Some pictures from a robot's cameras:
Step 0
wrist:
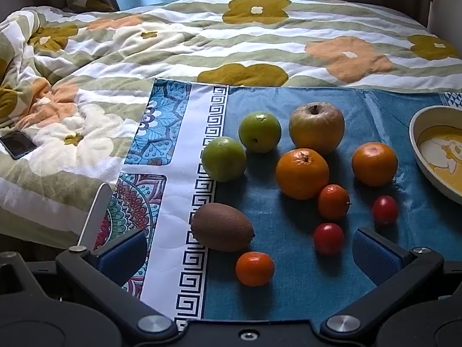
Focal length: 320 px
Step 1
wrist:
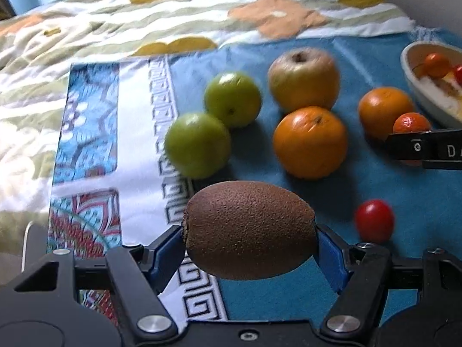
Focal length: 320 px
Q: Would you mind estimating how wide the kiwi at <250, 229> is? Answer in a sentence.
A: To grasp the kiwi at <250, 229>, the gripper must open about 5.8 cm.
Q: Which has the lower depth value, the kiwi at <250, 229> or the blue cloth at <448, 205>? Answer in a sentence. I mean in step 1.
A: Weighing the kiwi at <250, 229> against the blue cloth at <448, 205> for camera distance, the nearer is the kiwi.
